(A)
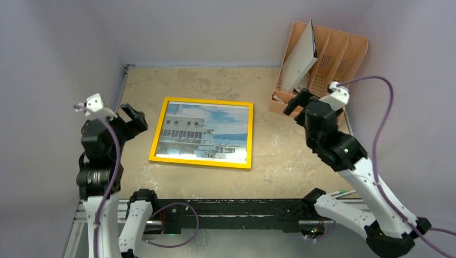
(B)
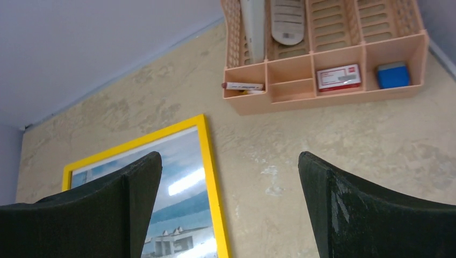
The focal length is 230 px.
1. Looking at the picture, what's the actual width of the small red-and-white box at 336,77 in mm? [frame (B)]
About 41 millimetres.
